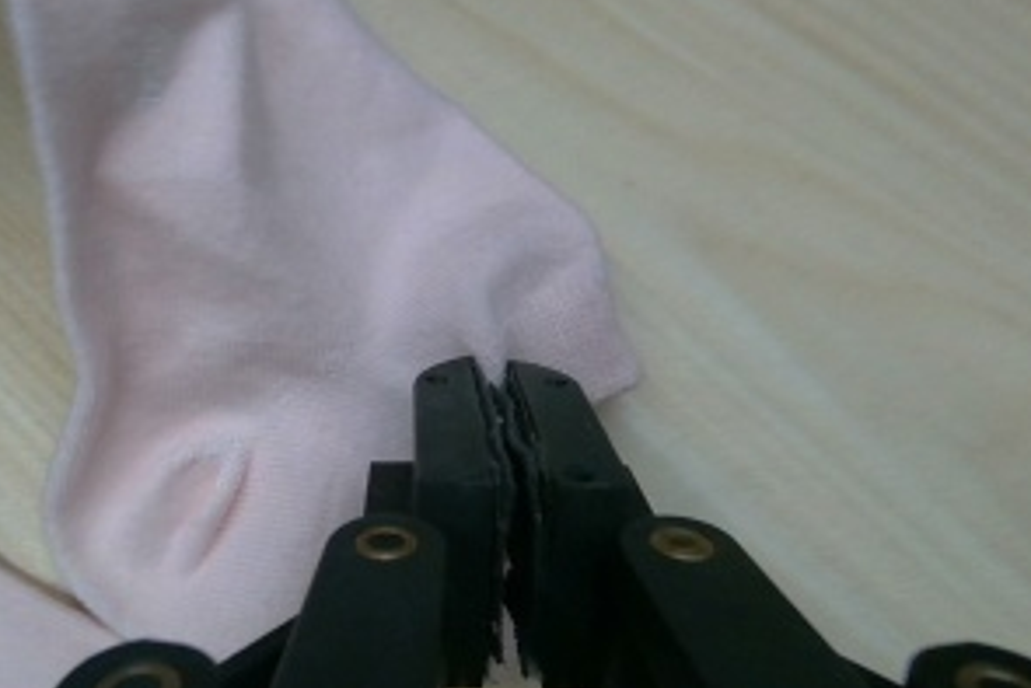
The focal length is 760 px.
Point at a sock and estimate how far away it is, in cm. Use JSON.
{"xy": [309, 242], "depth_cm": 11.5}
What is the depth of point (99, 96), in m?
0.116
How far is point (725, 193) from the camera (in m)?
0.140
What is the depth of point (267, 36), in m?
0.126
